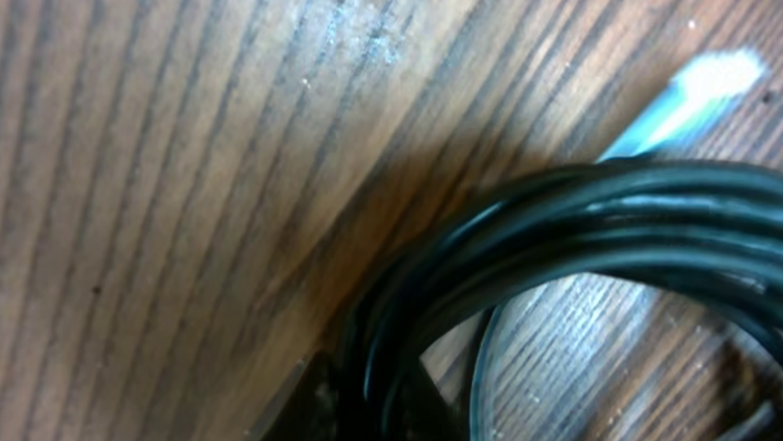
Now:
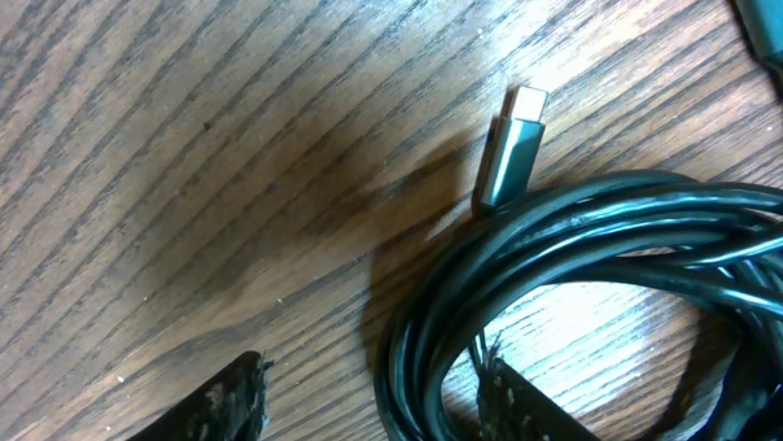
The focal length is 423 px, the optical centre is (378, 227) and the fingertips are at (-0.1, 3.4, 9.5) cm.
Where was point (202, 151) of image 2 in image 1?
[103, 314]
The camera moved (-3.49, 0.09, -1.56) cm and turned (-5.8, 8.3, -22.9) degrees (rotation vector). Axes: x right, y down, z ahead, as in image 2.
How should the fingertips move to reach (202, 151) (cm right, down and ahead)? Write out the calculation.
In image 1: (103, 314)
Lens distortion: small
Without the rotation = (103, 314) rotated by (5.8, -8.3, 22.9) degrees = (3, 140)
Disparity in x = 3 - 202 = -199 px
Pixels from centre = 3 - 378 = -375 px
Depth = (focal length * move right - pixels from centre * move ahead) / disparity = (423 * (-3.49) - (-375) * (-1.56)) / (-199) = (-1476.27 - 585) / (-199) = -2061.27 / (-199) = 10.4 cm
Right of the camera = (x - centre x) * depth / focal length = (202 - 378) * 10.4 / 423 = -4.3 cm
Down from the camera = (y - centre y) * depth / focal length = (151 - 227) * 10.4 / 423 = -1.9 cm
Offset = (right, down, depth) - fingertips = (-4.3, -1.9, 10.4) - (-0.1, 3.4, 9.5) = (-4.2, -5.3, 0.9) cm
Would the fingertips close on that exact spot? no
